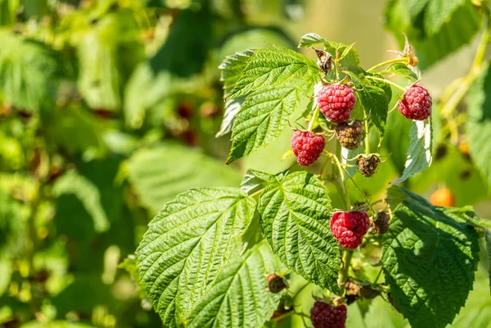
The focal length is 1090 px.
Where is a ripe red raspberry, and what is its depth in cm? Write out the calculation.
Position in the image: (349, 227)
Edge pixels: (335, 236), (367, 216)
Size in pixels = √((367 − 335)² + (236 − 216)²) = 38 px
Real size ≈ 1.9 cm
Depth = focal length × real size / size in pixels = 1090 × 1.9 / 38 = 54.5 cm
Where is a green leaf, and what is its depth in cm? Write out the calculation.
Position in the image: (191, 247)
Edge pixels: (155, 307), (228, 188)
Size in pixels = √((228 − 155)² + (307 − 188)²) = 140 px
Real size ≈ 7.1 cm
Depth = focal length × real size / size in pixels = 1090 × 7.1 / 140 = 55.3 cm
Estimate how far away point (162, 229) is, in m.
0.558
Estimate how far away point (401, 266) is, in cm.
56.1
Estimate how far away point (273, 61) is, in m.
0.541
